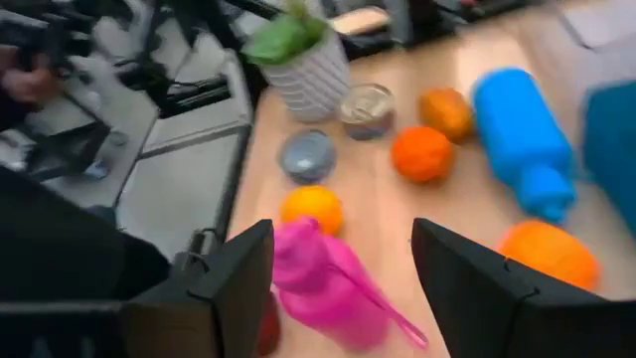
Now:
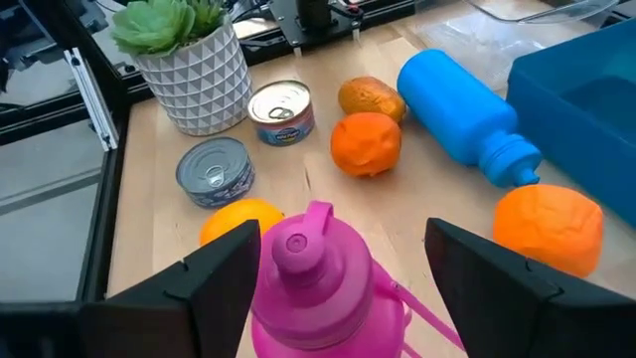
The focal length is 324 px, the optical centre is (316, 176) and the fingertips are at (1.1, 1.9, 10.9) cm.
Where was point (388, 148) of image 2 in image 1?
[433, 164]
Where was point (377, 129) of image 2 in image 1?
[425, 148]
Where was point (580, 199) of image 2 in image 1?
[577, 245]
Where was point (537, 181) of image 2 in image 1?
[557, 219]
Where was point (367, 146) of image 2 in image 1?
[415, 160]
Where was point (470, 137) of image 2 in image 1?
[515, 165]
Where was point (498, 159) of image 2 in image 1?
[531, 191]
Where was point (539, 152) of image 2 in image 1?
[573, 192]
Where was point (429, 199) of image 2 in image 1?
[465, 207]
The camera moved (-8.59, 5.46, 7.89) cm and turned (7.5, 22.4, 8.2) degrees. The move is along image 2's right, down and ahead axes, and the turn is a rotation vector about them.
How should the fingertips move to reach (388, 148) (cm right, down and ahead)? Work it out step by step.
Match in image 1: (433, 164)
Lens distortion: small
Corrected for the turn = (433, 164) rotated by (-7.5, -22.4, -8.2) degrees = (302, 200)
Parallax in x = 302 - 388 = -86 px
Pixels from centre = 302 - 316 = -14 px
Depth = (focal length * move right - pixels from centre * move ahead) / parallax = (324 * (-8.59) - (-14) * 7.89) / (-86) = (-2783.16 - (-110.46)) / (-86) = -2672.7 / (-86) = 31.1 cm
Right of the camera = (x - centre x) * depth / focal length = (388 - 316) * 31.1 / 324 = 6.9 cm
Down from the camera = (y - centre y) * depth / focal length = (148 - 176) * 31.1 / 324 = -2.7 cm
Offset = (right, down, depth) - fingertips = (6.9, -2.7, 31.1) - (1.1, 1.9, 10.9) = (5.8, -4.6, 20.2) cm
Would closing now pinch that exact spot? no
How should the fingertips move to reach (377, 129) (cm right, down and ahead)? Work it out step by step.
Match in image 1: (425, 148)
Lens distortion: small
Corrected for the turn = (425, 148) rotated by (-7.5, -22.4, -8.2) degrees = (293, 186)
Parallax in x = 293 - 377 = -84 px
Pixels from centre = 293 - 316 = -23 px
Depth = (focal length * move right - pixels from centre * move ahead) / parallax = (324 * (-8.59) - (-23) * 7.89) / (-84) = (-2783.16 - (-181.47)) / (-84) = -2601.69 / (-84) = 31.0 cm
Right of the camera = (x - centre x) * depth / focal length = (377 - 316) * 31.0 / 324 = 5.8 cm
Down from the camera = (y - centre y) * depth / focal length = (129 - 176) * 31.0 / 324 = -4.5 cm
Offset = (right, down, depth) - fingertips = (5.8, -4.5, 31.0) - (1.1, 1.9, 10.9) = (4.7, -6.4, 20.1) cm
Would closing now pinch that exact spot? no
